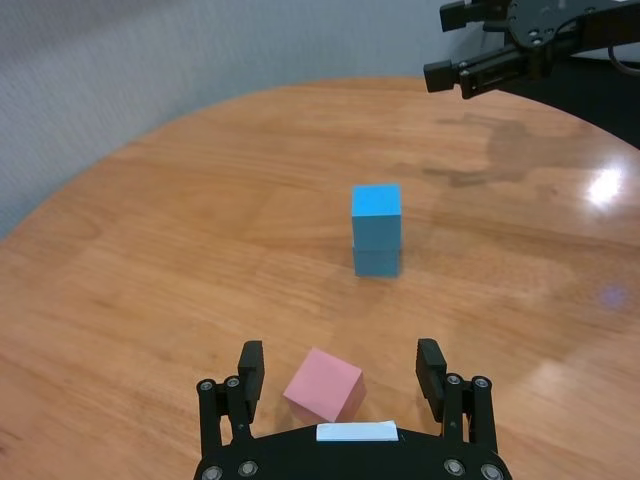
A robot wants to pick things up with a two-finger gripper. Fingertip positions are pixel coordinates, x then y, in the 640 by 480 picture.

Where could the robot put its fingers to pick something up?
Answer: [[339, 234], [417, 233]]

